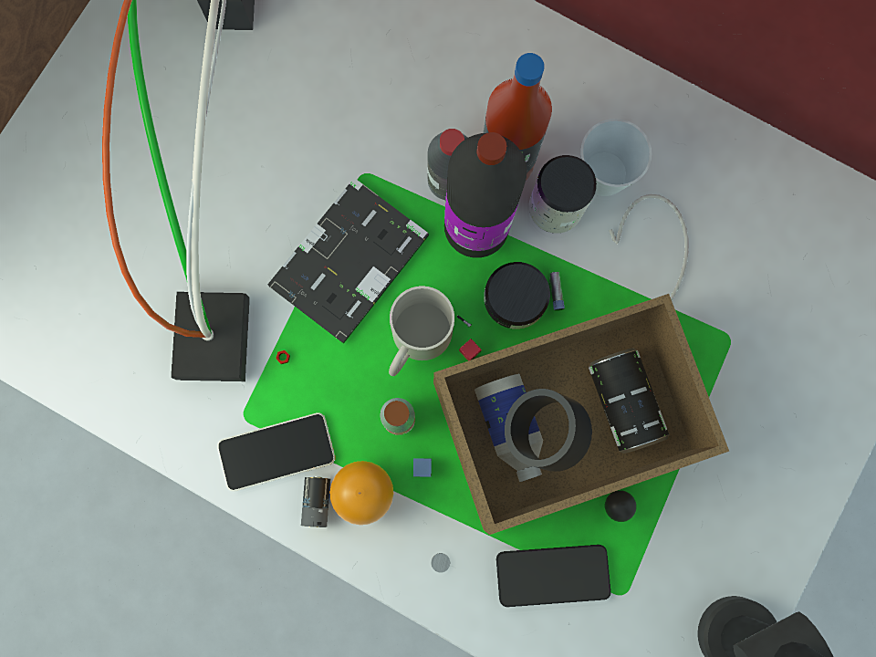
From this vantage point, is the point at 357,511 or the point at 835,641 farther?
the point at 835,641

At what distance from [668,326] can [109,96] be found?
692 millimetres

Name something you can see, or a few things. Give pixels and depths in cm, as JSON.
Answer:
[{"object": "bottle", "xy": [495, 417], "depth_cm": 119.1}]

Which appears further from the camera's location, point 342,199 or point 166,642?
point 166,642

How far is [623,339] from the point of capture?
1265 millimetres

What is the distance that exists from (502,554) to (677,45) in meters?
0.729

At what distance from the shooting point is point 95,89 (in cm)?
131.5

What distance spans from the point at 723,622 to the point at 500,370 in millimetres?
417

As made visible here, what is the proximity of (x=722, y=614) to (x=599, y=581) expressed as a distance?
152 millimetres

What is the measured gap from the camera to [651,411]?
1188mm

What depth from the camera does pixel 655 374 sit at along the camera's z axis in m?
1.258

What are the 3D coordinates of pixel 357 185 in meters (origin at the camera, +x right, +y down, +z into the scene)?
(-0.109, -0.192, 1.285)

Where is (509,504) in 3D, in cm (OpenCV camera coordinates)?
(9.2, 22.6, 122.9)

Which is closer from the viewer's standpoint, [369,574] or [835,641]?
[369,574]

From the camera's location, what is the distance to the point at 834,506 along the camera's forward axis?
1.236m

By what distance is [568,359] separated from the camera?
1.260 metres

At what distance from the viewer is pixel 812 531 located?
1.231 meters

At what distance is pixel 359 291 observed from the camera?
126.2 cm
